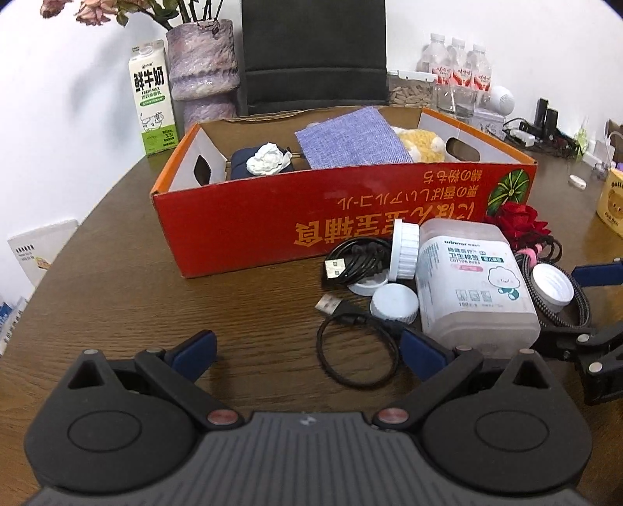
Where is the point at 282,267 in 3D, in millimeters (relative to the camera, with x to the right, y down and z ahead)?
(-19, 5, 211)

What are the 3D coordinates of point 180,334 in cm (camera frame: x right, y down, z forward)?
(-8.1, 4.7, 16.6)

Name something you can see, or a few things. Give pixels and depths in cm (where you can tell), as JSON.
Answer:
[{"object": "red cardboard box", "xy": [241, 217], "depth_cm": 18.0}, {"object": "smaller lids", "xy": [393, 302], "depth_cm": 16.5}, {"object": "purple cloth", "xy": [351, 136], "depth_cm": 27.5}, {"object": "crumpled tissue", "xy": [266, 159], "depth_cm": 25.9}, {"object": "thin black cable", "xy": [358, 350]}, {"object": "wooden table", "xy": [117, 272], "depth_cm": 21.7}]

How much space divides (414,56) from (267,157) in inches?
20.65

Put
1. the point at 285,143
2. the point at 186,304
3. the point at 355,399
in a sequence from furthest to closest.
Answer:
the point at 285,143 → the point at 186,304 → the point at 355,399

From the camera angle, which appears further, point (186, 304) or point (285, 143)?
point (285, 143)

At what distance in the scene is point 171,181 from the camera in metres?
0.185

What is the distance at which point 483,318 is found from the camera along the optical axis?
0.383ft

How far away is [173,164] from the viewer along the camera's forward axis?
203mm

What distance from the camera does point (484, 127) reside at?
496 millimetres

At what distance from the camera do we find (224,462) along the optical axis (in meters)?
0.043

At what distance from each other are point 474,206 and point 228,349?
0.219 metres

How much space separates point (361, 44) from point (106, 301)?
53.0cm

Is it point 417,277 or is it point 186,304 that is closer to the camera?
point 417,277

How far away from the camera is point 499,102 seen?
51.9 centimetres

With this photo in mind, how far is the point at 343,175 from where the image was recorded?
0.576 ft

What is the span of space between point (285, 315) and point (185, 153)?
0.179m

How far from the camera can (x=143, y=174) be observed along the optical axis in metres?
0.408
